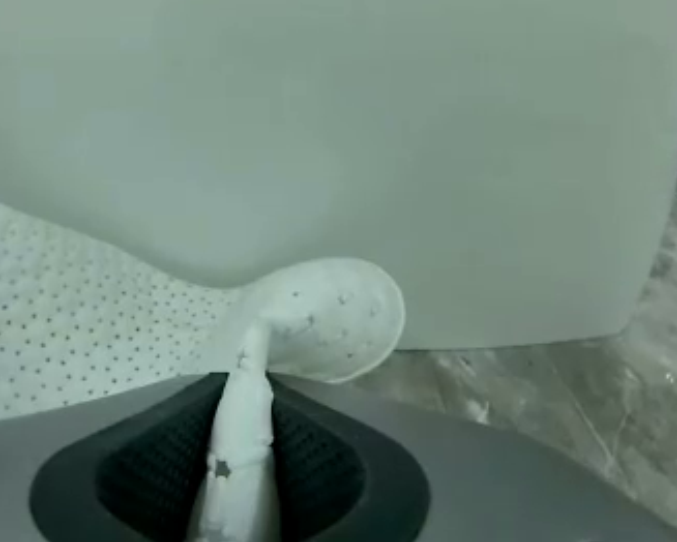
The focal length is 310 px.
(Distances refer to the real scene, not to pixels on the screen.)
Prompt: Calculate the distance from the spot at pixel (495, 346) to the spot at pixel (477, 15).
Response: about 400 millimeters

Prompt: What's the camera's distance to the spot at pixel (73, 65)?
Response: about 213 millimeters

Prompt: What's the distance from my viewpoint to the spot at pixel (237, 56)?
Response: about 238 millimeters

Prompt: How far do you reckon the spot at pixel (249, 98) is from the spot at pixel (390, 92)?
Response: about 133 millimeters

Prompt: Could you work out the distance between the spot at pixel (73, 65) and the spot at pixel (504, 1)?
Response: about 452 millimeters

